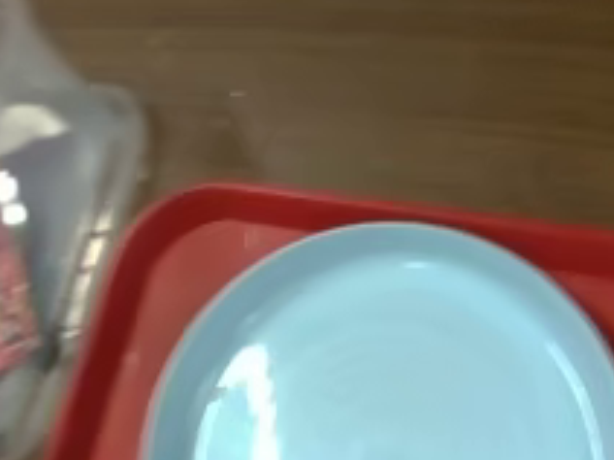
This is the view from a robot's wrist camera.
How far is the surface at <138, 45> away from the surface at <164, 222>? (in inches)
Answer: 4.4 in
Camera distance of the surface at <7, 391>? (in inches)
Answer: 16.8 in
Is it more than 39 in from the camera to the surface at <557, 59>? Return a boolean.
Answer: False
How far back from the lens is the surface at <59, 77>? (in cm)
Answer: 40.1 cm
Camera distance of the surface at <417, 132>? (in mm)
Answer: 410 mm
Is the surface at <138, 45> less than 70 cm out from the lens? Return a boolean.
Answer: True
